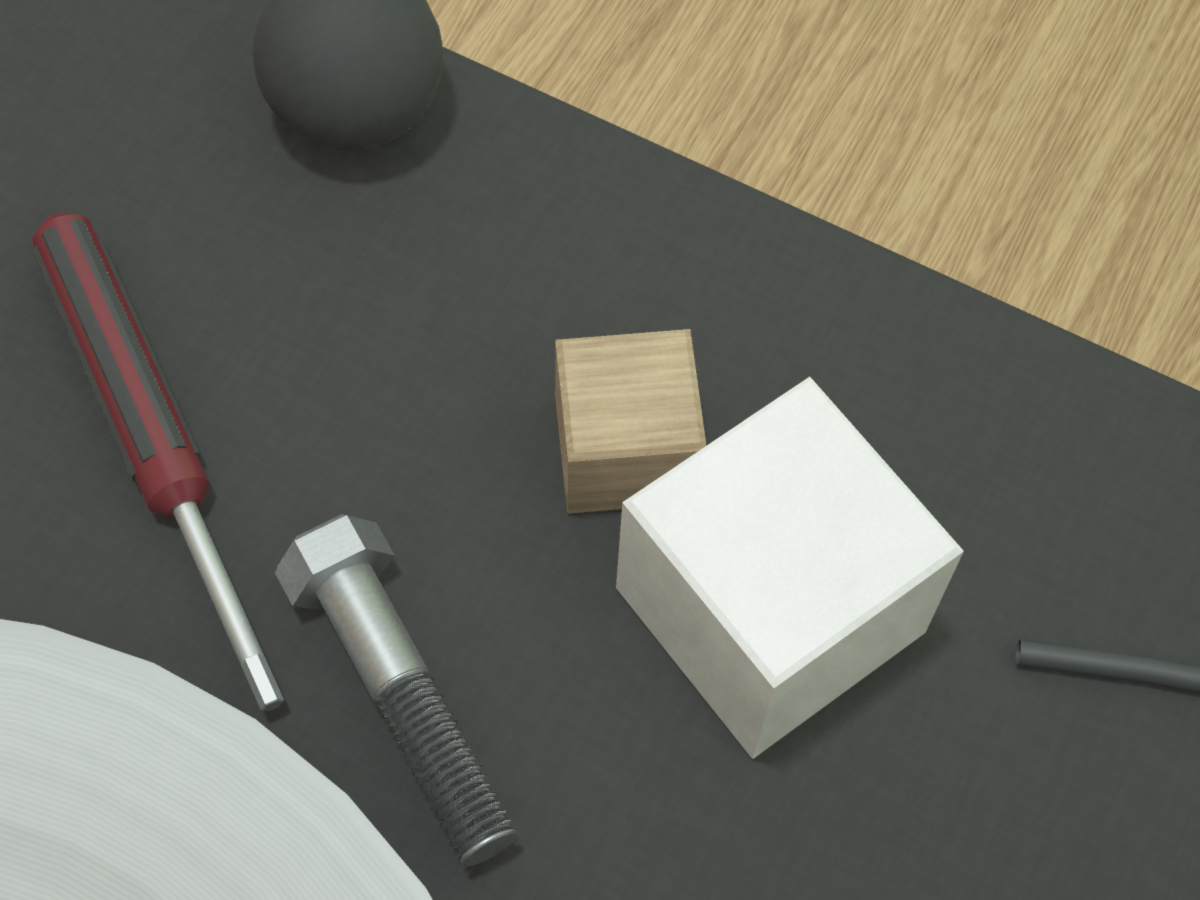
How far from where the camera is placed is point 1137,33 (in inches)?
54.83

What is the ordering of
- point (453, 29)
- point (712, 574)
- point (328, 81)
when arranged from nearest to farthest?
point (712, 574) < point (328, 81) < point (453, 29)

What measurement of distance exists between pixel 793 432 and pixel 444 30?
1068mm

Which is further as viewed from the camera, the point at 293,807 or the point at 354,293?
the point at 354,293

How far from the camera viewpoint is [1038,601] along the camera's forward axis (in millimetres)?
395

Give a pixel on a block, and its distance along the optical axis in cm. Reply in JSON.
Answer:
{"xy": [782, 565], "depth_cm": 35.1}

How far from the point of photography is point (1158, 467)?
0.408m

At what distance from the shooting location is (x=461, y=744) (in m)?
0.368

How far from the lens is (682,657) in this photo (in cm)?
38.0

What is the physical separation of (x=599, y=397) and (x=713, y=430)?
0.036 meters

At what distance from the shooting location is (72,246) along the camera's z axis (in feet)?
1.346

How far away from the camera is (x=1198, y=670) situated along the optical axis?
38.4 centimetres

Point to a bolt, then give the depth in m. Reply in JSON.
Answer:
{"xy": [396, 677], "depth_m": 0.369}

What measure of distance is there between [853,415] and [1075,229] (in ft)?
3.139

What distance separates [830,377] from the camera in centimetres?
41.6

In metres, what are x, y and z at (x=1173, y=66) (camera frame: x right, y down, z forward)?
(0.393, -0.263, 1.381)

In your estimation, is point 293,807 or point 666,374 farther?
point 666,374

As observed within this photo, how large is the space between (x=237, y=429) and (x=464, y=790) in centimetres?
9.4

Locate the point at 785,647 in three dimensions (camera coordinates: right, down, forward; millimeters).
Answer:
(32, 34, 344)
